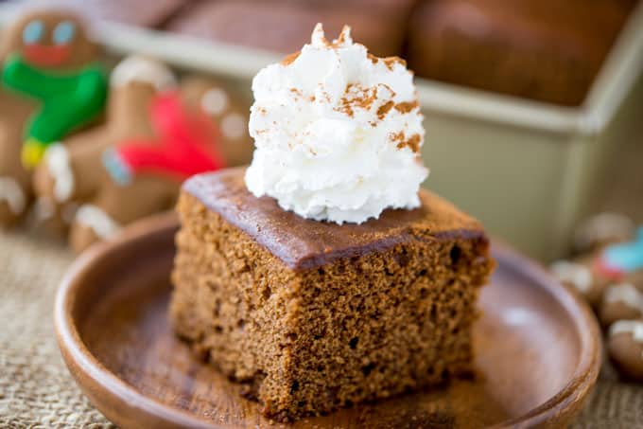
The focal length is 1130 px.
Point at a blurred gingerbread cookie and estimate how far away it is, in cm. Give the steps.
Pixel: (132, 153)
Edge pixels: (59, 210), (221, 89)
Span in the image = sqrt((221 - 59)^2 + (210 - 89)^2) = 202 px
True span ≈ 6.5 cm
Distance from the camera = focal length * true span / span in the image = 1130 * 6.5 / 202 = 36.4 cm
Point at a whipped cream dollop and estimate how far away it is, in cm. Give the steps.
Pixel: (337, 132)
Edge pixels: (301, 52), (374, 217)
Span in the image = sqrt((374 - 301)^2 + (217 - 52)^2) = 180 px
True span ≈ 4.3 cm
Distance from the camera = focal length * true span / span in the image = 1130 * 4.3 / 180 = 27.0 cm
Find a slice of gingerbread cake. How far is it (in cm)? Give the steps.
Pixel: (329, 245)
Edge pixels: (321, 29), (323, 413)
Span in the image = sqrt((323 - 321)^2 + (413 - 29)^2) = 384 px
True span ≈ 9.1 cm
Distance from the camera = focal length * true span / span in the image = 1130 * 9.1 / 384 = 26.8 cm
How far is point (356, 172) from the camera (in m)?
0.27
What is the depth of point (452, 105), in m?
0.37
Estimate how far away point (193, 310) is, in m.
0.29
